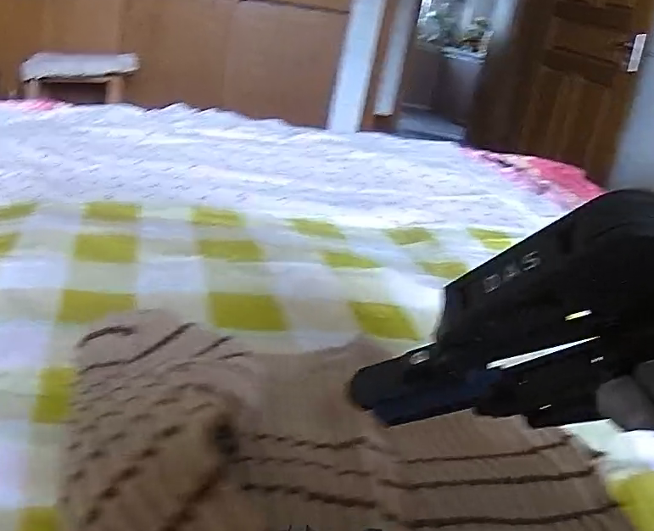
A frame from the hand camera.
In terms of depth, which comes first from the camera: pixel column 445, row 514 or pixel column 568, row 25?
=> pixel column 445, row 514
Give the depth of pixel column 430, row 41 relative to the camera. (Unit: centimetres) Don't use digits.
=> five hundred fifty-nine centimetres
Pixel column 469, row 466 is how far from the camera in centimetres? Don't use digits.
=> thirty-two centimetres
